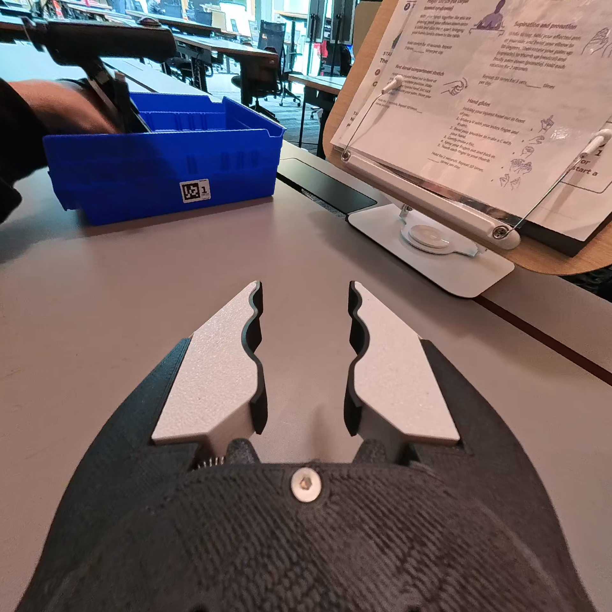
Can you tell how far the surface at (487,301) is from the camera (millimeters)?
323 millimeters

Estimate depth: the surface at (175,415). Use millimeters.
66 millimeters

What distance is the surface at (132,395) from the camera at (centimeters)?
7.1 centimeters

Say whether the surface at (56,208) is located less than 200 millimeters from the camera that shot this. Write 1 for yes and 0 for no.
0

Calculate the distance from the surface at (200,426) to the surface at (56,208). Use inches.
17.5 inches

